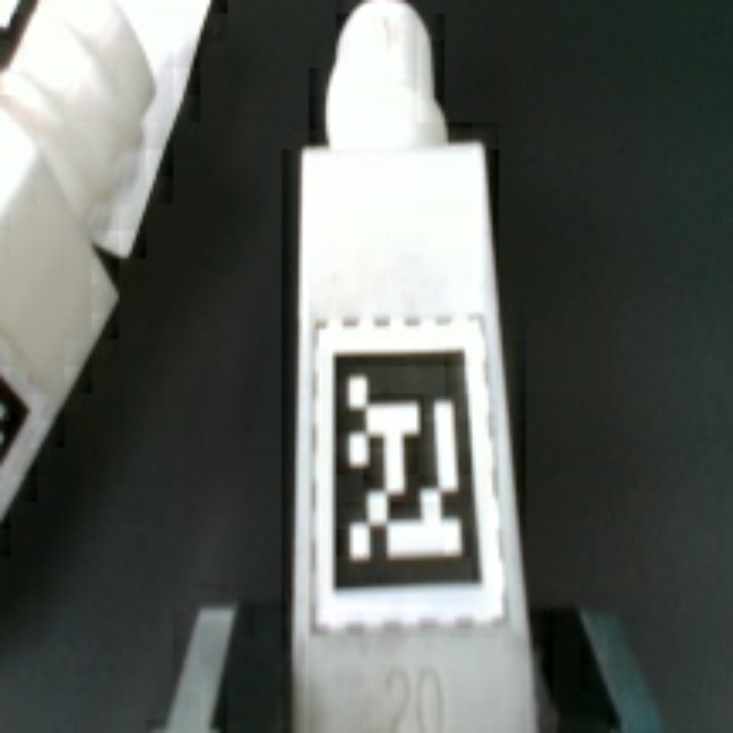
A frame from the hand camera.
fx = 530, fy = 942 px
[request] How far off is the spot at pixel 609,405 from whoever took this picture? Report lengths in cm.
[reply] 10.7 centimeters
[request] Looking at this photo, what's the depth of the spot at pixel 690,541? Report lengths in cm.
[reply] 10.0 centimeters
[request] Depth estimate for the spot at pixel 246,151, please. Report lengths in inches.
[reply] 5.1 inches
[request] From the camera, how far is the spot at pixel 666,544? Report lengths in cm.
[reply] 10.0 centimeters
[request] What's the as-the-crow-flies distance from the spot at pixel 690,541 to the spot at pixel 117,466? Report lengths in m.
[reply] 0.112 meters
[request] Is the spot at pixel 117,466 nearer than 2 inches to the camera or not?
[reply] nope
